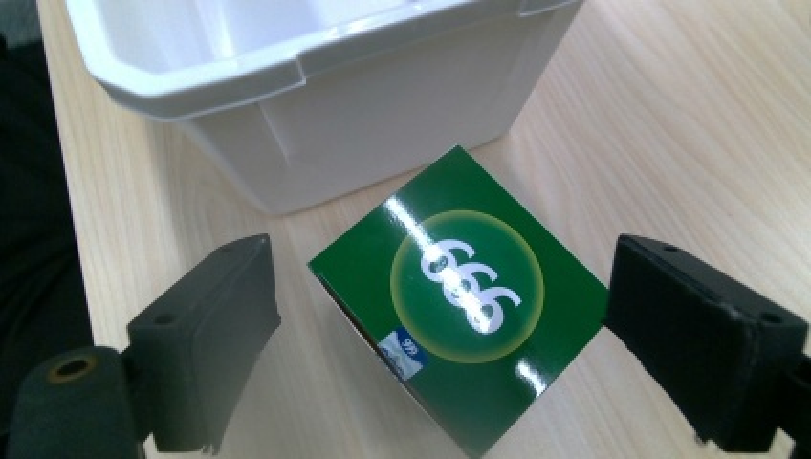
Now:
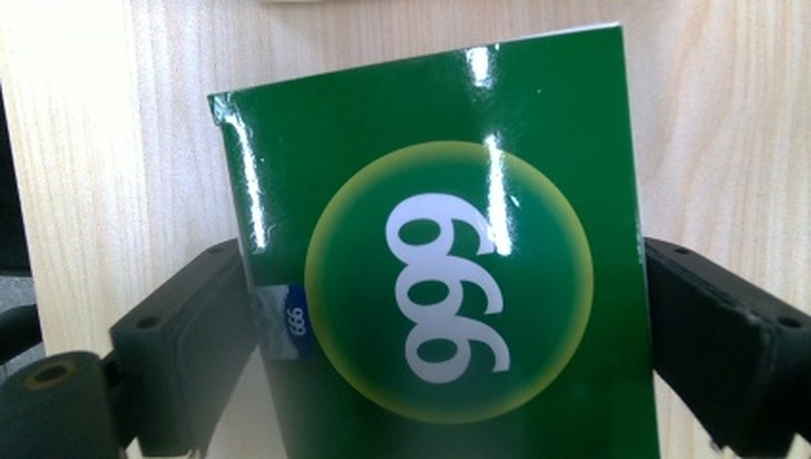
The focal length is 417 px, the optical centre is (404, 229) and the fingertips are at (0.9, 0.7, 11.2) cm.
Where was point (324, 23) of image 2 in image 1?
[320, 217]
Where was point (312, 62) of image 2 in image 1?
[318, 241]
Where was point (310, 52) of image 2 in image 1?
[315, 236]
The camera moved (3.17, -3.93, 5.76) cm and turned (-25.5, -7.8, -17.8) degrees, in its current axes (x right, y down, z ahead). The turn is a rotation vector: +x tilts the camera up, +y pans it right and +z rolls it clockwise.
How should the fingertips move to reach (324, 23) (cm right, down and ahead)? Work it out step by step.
Match in image 1: (320, 217)
Lens distortion: small
Without the rotation = (320, 217) rotated by (25.5, 7.8, 17.8) degrees = (411, 0)
Shift in x = 411 - 324 = 87 px
Pixels from centre = 411 - 404 = 7 px
Depth = (focal length * move right - pixels from centre * move ahead) / shift = (417 * 3.17 - 7 * 5.76) / 87 = (1321.89 - 40.32) / 87 = 1281.57 / 87 = 14.7 cm
Right of the camera = (x - centre x) * depth / focal length = (324 - 404) * 14.7 / 417 = -2.8 cm
Down from the camera = (y - centre y) * depth / focal length = (23 - 229) * 14.7 / 417 = -7.3 cm
From the fingertips = (right, down, depth) - fingertips = (-2.8, -7.3, 14.7) - (0.9, 0.7, 11.2) = (-3.7, -8.0, 3.5) cm
Would the fingertips close on that exact spot? no
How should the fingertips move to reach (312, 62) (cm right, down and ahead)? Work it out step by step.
Match in image 1: (318, 241)
Lens distortion: small
Without the rotation = (318, 241) rotated by (25.5, 7.8, 17.8) degrees = (401, 28)
Shift in x = 401 - 312 = 89 px
Pixels from centre = 401 - 404 = -3 px
Depth = (focal length * move right - pixels from centre * move ahead) / shift = (417 * 3.17 - (-3) * 5.76) / 89 = (1321.89 - (-17.28)) / 89 = 1339.17 / 89 = 15.0 cm
Right of the camera = (x - centre x) * depth / focal length = (312 - 404) * 15.0 / 417 = -3.3 cm
Down from the camera = (y - centre y) * depth / focal length = (62 - 229) * 15.0 / 417 = -6.0 cm
From the fingertips = (right, down, depth) - fingertips = (-3.3, -6.0, 15.0) - (0.9, 0.7, 11.2) = (-4.2, -6.7, 3.8) cm
Would the fingertips close on that exact spot? no
